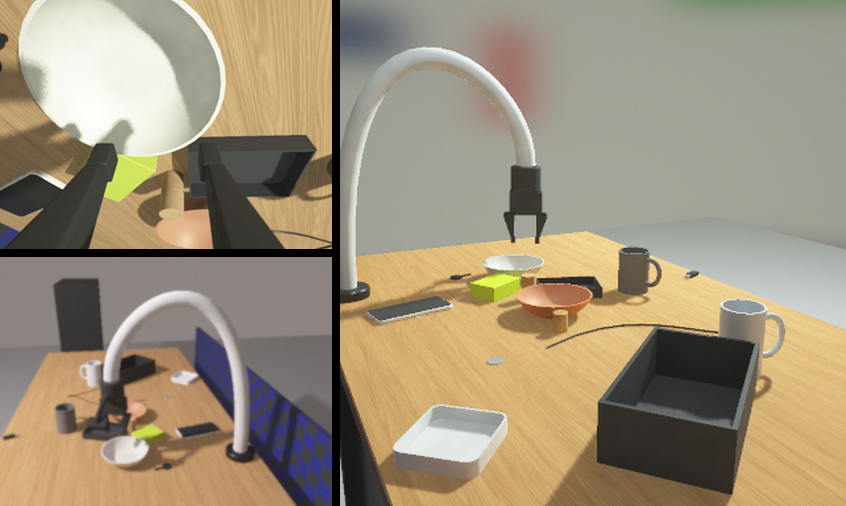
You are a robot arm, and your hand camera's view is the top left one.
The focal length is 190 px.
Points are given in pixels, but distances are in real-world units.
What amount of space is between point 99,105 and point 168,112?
65 mm

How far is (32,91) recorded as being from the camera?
0.466ft

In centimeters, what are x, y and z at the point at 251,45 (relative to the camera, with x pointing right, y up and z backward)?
(6.8, 6.4, -14.4)

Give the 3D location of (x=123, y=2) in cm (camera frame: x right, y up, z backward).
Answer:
(-2.7, 7.8, -11.8)

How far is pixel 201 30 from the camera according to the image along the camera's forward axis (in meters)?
0.11

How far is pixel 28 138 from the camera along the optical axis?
0.23m

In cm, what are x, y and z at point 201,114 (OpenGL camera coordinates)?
(3.0, 0.9, -15.9)

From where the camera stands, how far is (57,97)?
6.23 inches

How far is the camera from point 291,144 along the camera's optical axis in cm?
19.4

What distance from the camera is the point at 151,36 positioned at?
0.464ft

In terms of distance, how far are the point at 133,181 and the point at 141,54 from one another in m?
0.14

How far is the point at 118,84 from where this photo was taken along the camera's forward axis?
17.2 centimetres

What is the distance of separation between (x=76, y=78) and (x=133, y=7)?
78 mm

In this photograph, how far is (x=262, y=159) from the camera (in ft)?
0.75

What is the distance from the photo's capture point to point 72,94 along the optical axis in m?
0.17
